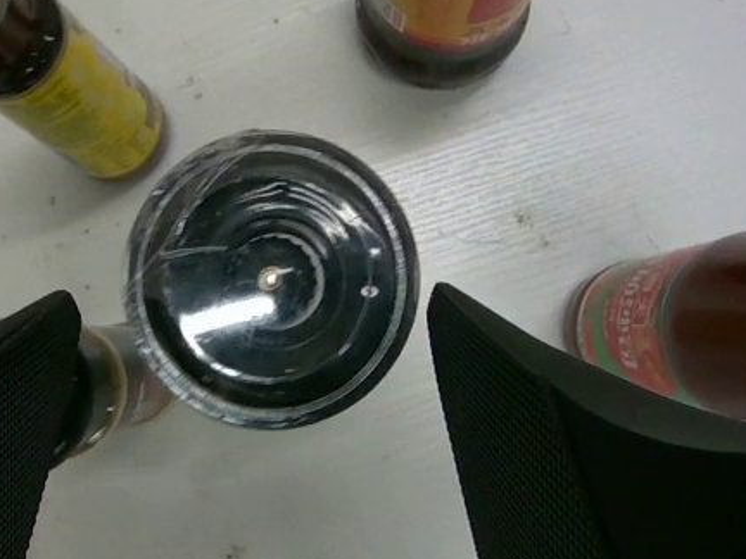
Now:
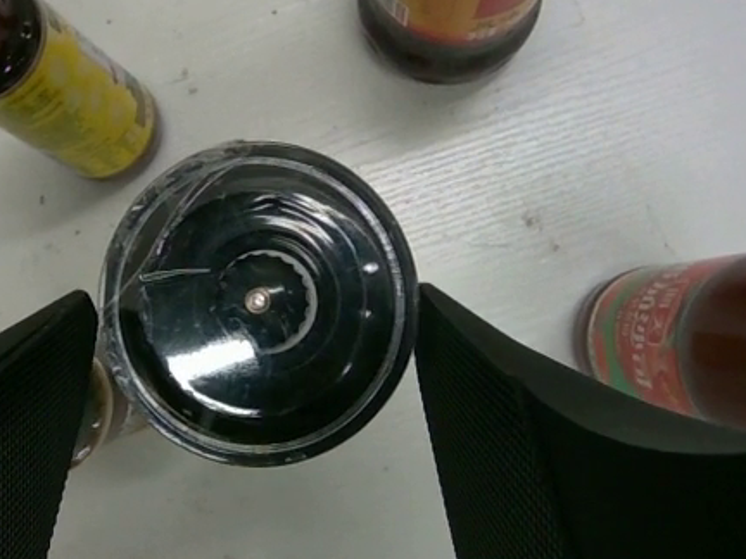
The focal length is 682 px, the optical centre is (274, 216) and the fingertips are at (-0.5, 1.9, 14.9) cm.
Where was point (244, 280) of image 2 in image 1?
[257, 259]
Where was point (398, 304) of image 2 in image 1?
[400, 279]
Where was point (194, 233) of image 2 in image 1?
[211, 215]
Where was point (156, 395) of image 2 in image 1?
[177, 364]
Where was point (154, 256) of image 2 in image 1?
[175, 235]
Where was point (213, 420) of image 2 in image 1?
[229, 387]
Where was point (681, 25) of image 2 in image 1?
[662, 32]
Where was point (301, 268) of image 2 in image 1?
[309, 249]
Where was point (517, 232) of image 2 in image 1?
[509, 228]
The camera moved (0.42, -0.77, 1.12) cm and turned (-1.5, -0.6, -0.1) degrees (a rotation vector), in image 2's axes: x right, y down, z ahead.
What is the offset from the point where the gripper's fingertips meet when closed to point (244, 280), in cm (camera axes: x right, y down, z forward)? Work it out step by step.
In image 1: (257, 259)
Lens distortion: small
Without the rotation = (257, 259) rotated by (1.5, 0.6, 0.1) degrees = (264, 241)
Parallax in y = 241 - 280 = -39 px
Pixels from centre = 241 - 216 = 25 px
Depth = (focal length * move down - pixels from centre * move ahead) / parallax = (682 * (-0.77) - 25 * 1.12) / (-39) = (-525.14 - 28) / (-39) = -553.14 / (-39) = 14.2 cm
Right of the camera = (x - centre x) * depth / focal length = (244 - 274) * 14.2 / 682 = -0.6 cm
Down from the camera = (y - centre y) * depth / focal length = (280 - 216) * 14.2 / 682 = 1.3 cm
Offset = (right, down, depth) - fingertips = (-0.6, 1.3, 14.2) - (-0.5, 1.9, 14.9) = (-0.1, -0.6, -0.7) cm
Between the fingers? yes
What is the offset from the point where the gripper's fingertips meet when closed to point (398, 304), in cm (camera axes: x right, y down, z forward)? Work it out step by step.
In image 1: (400, 279)
Lens distortion: small
Without the rotation = (400, 279) rotated by (1.5, 0.6, 0.1) degrees = (407, 261)
Parallax in y = 261 - 304 = -43 px
Pixels from centre = 261 - 216 = 45 px
Depth = (focal length * move down - pixels from centre * move ahead) / parallax = (682 * (-0.77) - 45 * 1.12) / (-43) = (-525.14 - 50.4) / (-43) = -575.54 / (-43) = 13.4 cm
Right of the camera = (x - centre x) * depth / focal length = (398 - 274) * 13.4 / 682 = 2.4 cm
Down from the camera = (y - centre y) * depth / focal length = (304 - 216) * 13.4 / 682 = 1.7 cm
Offset = (right, down, depth) - fingertips = (2.4, 1.7, 13.4) - (-0.5, 1.9, 14.9) = (2.9, -0.2, -1.5) cm
Between the fingers? maybe
